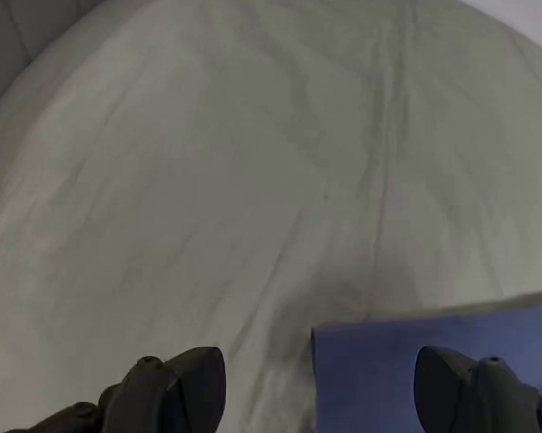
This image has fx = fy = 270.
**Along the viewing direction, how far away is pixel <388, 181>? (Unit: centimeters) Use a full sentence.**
The estimated depth of pixel <388, 181> from the camera is 17.2 centimeters.

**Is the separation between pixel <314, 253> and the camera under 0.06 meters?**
no

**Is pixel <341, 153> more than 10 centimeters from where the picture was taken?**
yes

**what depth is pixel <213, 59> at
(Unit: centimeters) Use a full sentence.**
Pixel <213, 59> has a depth from the camera of 23.7 centimeters.

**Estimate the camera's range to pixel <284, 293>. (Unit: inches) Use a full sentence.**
Pixel <284, 293> is at a depth of 5.5 inches.

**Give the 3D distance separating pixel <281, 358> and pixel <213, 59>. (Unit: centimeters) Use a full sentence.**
The actual distance between pixel <281, 358> and pixel <213, 59> is close to 26.0 centimeters.

